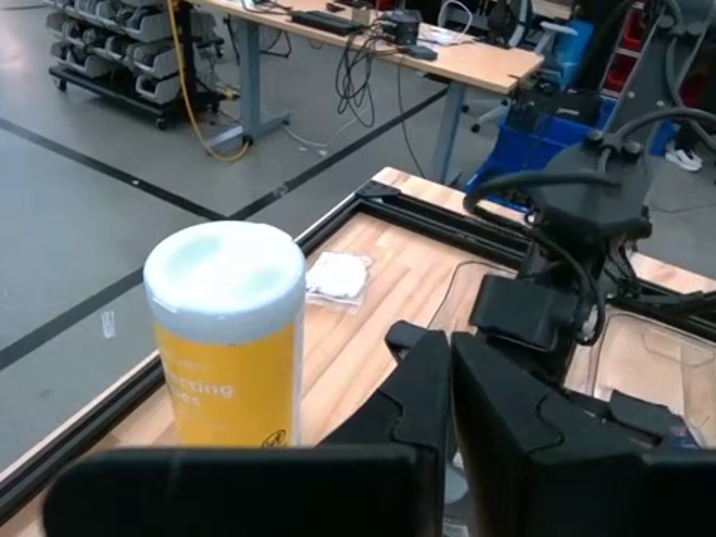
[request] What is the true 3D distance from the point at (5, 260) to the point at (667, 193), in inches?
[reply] Close to 143.5 inches.
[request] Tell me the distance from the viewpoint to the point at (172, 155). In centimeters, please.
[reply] The depth is 271.0 centimeters.
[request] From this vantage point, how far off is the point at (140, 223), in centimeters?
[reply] Its depth is about 219.8 centimeters.
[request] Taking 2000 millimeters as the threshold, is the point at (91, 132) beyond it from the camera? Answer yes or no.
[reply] yes
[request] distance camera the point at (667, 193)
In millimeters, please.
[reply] It's 3088 millimeters away.
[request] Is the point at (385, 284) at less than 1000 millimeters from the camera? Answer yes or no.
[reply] yes
